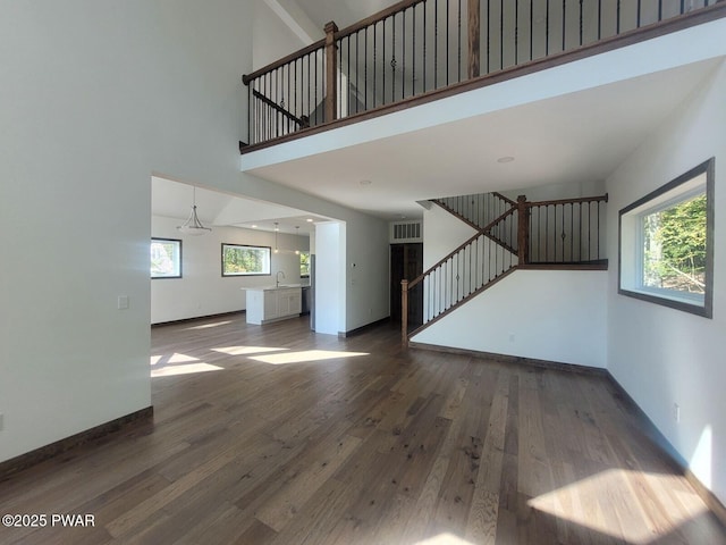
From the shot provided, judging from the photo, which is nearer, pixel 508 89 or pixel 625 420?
pixel 508 89

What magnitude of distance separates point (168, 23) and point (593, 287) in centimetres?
590

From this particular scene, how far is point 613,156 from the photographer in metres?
3.11

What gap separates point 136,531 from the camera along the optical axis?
158 cm

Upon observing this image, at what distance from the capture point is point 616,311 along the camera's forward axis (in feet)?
11.6

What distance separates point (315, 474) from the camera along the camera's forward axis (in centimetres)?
202

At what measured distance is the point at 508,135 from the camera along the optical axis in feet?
8.53

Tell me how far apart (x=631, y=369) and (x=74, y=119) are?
5630 mm

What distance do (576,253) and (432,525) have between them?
5.62 metres

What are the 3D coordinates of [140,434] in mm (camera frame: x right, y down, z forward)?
(-1937, 1405, 2537)

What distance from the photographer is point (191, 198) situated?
656 cm

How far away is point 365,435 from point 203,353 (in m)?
3.60

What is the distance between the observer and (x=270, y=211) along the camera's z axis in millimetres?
6117

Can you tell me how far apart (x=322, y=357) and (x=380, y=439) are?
2422 mm

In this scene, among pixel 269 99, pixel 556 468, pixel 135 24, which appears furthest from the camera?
pixel 269 99

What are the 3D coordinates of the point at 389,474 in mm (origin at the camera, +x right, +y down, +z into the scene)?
(185, 1397, 2025)

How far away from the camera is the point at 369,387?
351 cm

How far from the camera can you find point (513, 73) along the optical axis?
7.09 ft

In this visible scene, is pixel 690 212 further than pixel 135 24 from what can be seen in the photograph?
No

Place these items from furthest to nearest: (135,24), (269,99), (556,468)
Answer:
(269,99)
(135,24)
(556,468)

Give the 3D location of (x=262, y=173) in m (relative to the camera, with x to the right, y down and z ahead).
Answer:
(-1.28, -1.27, 3.73)

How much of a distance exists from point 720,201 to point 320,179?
3.64 meters

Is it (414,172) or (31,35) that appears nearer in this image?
(31,35)
